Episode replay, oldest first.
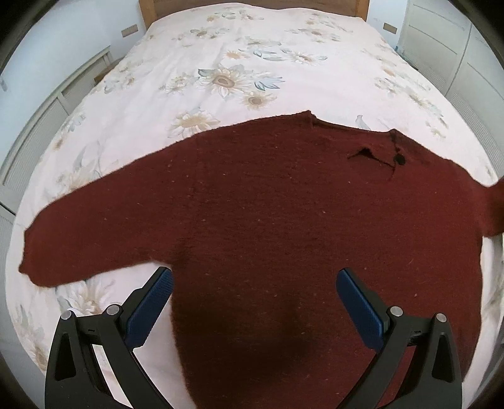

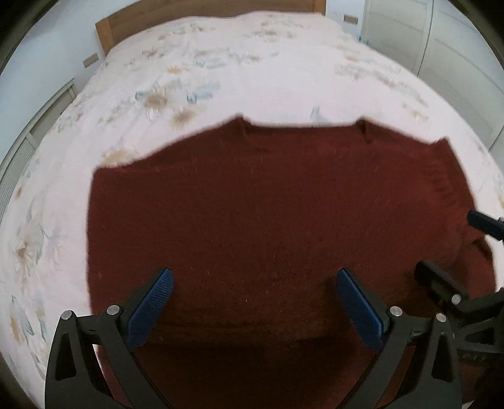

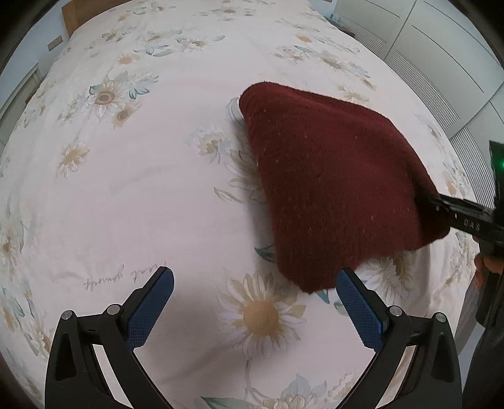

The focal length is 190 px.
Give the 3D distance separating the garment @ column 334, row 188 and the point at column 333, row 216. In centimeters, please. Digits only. 2.4
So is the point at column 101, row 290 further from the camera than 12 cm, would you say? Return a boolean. true
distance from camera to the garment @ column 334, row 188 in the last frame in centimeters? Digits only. 15.0
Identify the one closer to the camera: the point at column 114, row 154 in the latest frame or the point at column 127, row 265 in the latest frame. point at column 127, row 265 in the latest frame
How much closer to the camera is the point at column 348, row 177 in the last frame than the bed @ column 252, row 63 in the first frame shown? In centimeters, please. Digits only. 24.4
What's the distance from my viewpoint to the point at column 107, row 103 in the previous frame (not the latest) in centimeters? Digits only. 32.2
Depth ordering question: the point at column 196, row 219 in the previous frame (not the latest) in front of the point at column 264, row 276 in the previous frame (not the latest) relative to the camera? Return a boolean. false
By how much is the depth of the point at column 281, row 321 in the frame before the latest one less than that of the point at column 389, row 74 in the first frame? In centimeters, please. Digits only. 33.5
